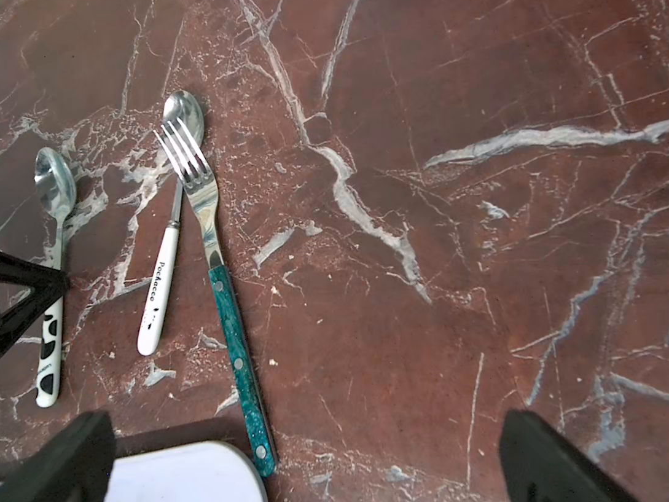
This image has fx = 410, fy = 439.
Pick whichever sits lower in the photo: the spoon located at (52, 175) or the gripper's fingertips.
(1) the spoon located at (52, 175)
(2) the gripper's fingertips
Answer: 2
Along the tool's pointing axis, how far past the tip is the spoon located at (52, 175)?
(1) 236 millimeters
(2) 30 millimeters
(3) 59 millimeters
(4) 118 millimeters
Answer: 1
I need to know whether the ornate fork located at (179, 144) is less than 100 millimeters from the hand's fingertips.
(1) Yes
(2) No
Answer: 2
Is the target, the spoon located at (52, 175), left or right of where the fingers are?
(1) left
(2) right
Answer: 1
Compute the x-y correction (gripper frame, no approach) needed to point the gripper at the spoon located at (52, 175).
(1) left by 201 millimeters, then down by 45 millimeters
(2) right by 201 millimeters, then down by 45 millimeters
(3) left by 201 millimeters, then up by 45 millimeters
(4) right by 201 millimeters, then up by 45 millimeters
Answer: 1
